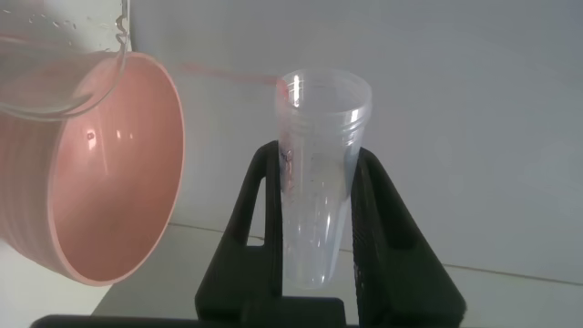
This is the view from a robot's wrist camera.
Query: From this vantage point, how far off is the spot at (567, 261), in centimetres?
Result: roughly 42.2 centimetres
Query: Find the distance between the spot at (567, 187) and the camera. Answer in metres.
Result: roughly 0.354 metres
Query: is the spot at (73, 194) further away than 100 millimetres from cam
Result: yes
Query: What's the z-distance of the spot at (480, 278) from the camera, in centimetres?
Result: roughly 44.3 centimetres
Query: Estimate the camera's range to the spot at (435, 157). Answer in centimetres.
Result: roughly 33.7 centimetres
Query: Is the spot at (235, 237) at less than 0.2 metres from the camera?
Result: yes
